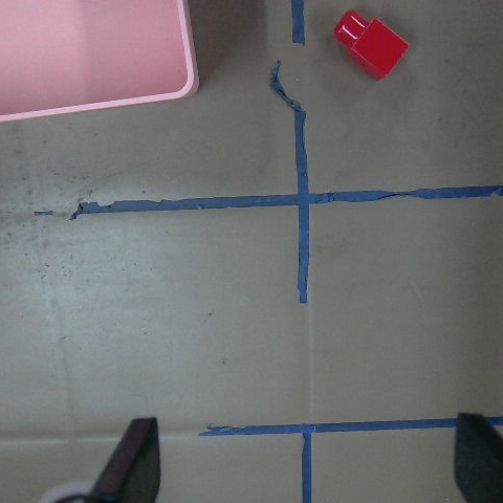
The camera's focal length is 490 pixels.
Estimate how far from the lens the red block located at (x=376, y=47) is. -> 39.1 centimeters
